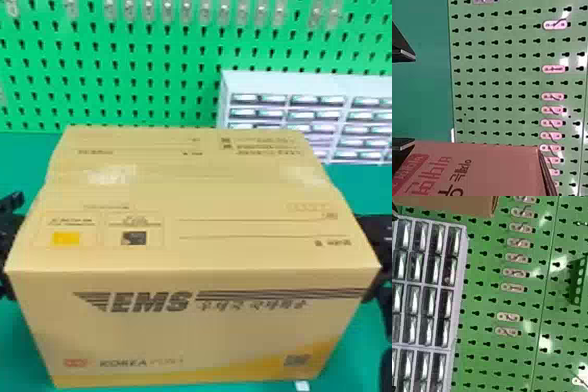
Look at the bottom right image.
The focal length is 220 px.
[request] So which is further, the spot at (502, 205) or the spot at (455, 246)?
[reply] spot at (502, 205)
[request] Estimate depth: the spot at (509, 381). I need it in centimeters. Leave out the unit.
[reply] 72.0
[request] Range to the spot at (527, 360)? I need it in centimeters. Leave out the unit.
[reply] 71.9
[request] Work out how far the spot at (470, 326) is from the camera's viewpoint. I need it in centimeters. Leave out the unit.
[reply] 71.3
